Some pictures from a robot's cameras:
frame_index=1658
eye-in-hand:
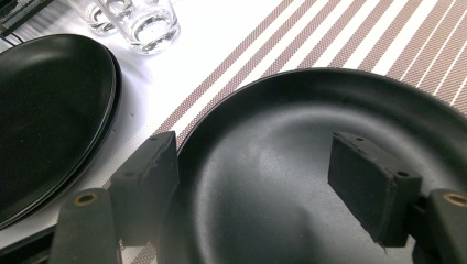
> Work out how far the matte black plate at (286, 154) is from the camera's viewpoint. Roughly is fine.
About 0.18m.
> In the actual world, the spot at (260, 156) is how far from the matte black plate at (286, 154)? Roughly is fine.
About 0.02m.
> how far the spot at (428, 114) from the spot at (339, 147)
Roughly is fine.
About 0.11m.
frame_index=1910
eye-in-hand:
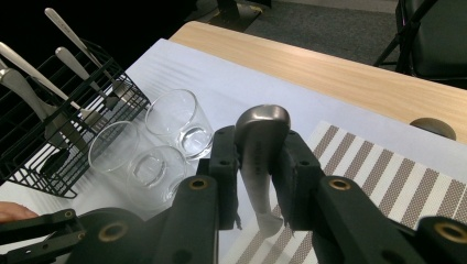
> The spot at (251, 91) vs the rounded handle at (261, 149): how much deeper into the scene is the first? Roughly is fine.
About 0.30m.
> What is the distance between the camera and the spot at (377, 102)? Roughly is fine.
About 0.34m.
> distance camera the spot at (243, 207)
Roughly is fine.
About 0.30m.
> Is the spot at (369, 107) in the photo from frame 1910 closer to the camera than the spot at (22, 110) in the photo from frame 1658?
No.
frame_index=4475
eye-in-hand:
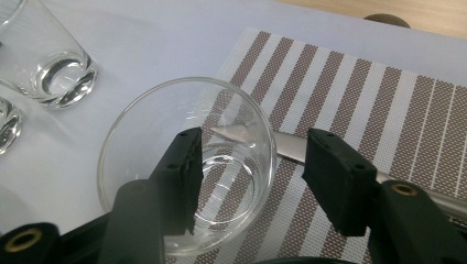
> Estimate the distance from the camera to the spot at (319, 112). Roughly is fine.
About 0.18m.
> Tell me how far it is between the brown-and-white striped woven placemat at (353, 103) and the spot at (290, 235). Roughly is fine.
About 0.11m.
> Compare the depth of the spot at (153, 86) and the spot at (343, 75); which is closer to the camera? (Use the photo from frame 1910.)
The spot at (343, 75).
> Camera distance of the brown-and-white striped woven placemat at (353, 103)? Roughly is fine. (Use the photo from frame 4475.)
About 0.18m.
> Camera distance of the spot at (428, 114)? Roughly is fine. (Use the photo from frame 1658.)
About 0.16m.
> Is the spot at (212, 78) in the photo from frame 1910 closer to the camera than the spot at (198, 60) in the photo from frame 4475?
No.
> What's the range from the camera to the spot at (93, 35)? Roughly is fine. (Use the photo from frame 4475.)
About 0.26m.
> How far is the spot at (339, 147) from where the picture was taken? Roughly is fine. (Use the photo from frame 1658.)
About 0.09m.
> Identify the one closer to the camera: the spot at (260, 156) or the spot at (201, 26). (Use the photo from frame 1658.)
The spot at (260, 156).
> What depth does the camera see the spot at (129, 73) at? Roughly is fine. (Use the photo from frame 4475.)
About 0.23m.
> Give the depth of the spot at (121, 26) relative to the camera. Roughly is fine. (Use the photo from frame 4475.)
About 0.26m.
